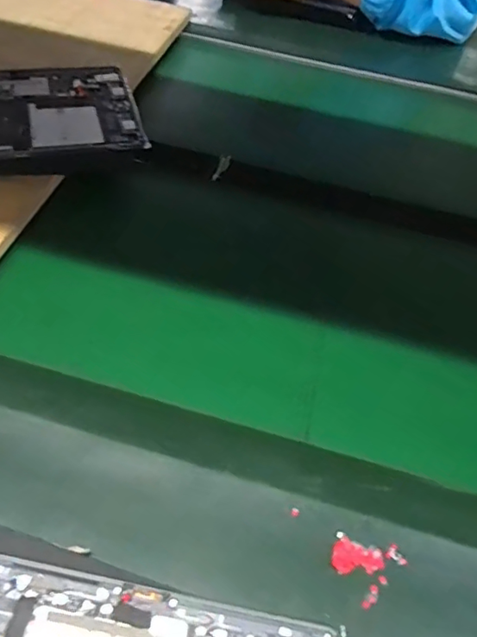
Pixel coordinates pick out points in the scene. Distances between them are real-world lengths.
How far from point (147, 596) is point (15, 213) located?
0.370m

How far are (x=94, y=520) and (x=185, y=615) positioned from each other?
8.7 centimetres

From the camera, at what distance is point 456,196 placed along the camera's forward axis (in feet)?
3.279

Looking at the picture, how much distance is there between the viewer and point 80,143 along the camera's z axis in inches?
20.95

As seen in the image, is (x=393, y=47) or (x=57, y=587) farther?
(x=393, y=47)

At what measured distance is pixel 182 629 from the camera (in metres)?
0.305

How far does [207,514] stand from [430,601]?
0.157 meters

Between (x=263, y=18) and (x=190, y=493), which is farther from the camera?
(x=263, y=18)

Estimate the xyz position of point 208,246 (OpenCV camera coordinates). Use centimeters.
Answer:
(-4.9, -11.1, 79.8)

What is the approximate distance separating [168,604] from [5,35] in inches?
26.46

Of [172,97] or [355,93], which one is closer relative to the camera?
[172,97]

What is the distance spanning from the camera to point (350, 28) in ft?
2.947

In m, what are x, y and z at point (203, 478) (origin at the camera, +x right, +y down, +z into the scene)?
(-0.026, 0.114, 0.373)

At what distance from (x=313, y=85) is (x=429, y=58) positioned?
0.680 ft

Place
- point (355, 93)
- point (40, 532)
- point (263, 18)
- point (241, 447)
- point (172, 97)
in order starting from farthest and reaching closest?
1. point (355, 93)
2. point (263, 18)
3. point (172, 97)
4. point (241, 447)
5. point (40, 532)

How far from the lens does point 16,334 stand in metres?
0.473

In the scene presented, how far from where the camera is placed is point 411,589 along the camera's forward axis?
14.06 inches

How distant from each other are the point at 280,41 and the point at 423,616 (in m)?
0.897

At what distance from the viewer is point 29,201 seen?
1.683 ft

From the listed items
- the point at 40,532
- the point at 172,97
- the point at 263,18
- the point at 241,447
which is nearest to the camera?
the point at 40,532

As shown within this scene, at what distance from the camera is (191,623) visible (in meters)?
0.307

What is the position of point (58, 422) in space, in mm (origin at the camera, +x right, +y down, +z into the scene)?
(-138, 79, 390)

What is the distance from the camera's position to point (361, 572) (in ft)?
1.174
